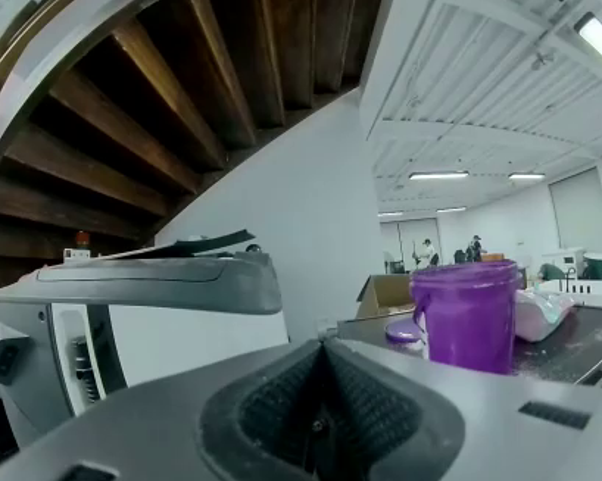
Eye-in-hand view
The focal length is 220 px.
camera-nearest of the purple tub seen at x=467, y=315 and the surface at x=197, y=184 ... The purple tub seen at x=467, y=315
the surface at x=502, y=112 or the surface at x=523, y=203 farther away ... The surface at x=523, y=203
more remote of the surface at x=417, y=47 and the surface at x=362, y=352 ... The surface at x=417, y=47
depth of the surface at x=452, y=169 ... 3.39 metres
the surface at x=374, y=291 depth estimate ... 1.00 metres
